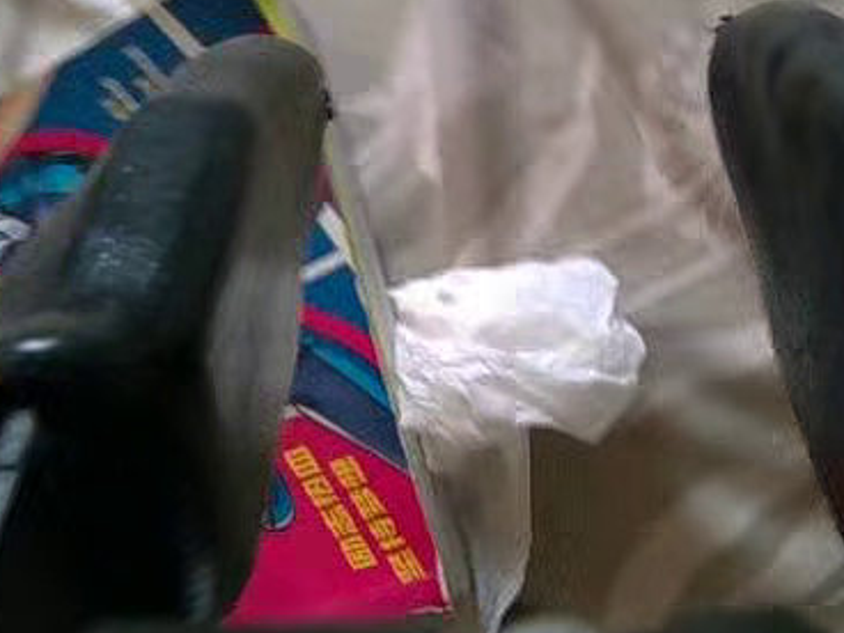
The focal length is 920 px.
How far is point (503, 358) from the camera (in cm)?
18.5
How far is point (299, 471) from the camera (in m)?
0.196
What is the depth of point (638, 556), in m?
0.196
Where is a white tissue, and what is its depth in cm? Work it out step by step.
Pixel: (512, 349)
Opposite edges: (429, 465), (636, 383)
Size in pixels = √((636 − 429)² + (465 − 383)²) = 223 px
Real size ≈ 4.6 cm
Depth = focal length × real size ÷ size in pixels = 920 × 4.6 ÷ 223 = 19.0 cm
